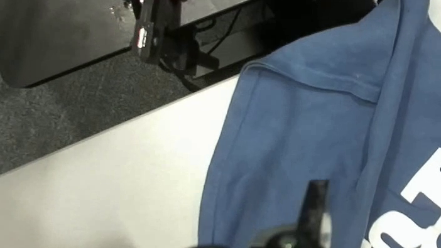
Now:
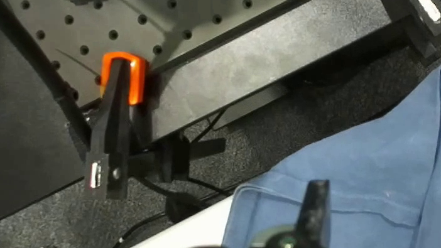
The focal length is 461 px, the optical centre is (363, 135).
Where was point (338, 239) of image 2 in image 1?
[316, 114]
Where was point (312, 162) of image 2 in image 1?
[303, 50]
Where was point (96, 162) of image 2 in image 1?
[143, 28]
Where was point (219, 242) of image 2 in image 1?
[225, 109]
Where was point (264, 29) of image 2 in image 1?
out of view
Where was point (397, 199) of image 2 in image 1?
[364, 80]
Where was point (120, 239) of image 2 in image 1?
hidden
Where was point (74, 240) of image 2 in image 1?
hidden
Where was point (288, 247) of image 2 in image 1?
on the gripper
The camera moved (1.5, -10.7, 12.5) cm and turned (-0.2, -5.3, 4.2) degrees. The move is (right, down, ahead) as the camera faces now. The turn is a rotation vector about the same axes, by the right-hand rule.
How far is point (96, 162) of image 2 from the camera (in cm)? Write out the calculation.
Same point in image 1: (143, 28)
Lens distortion: small
Corrected for the turn = (143, 28) rotated by (0.2, 5.3, -4.2) degrees = (186, 45)
Parallax in y = 45 - 162 = -117 px
Pixels from centre = 45 - 135 = -90 px
Depth = (focal length * move down - pixels from centre * move ahead) / parallax = (461 * (-10.7) - (-90) * 12.5) / (-117) = (-4932.7 - (-1125)) / (-117) = -3807.7 / (-117) = 32.5 cm
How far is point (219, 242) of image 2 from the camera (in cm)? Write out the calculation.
Same point in image 1: (225, 109)
Lens distortion: small
Corrected for the turn = (225, 109) rotated by (0.2, 5.3, -4.2) degrees = (269, 116)
Parallax in y = 116 - 242 = -126 px
Pixels from centre = 116 - 135 = -19 px
Depth = (focal length * move down - pixels from centre * move ahead) / parallax = (461 * (-10.7) - (-19) * 12.5) / (-126) = (-4932.7 - (-237.5)) / (-126) = -4695.2 / (-126) = 37.3 cm
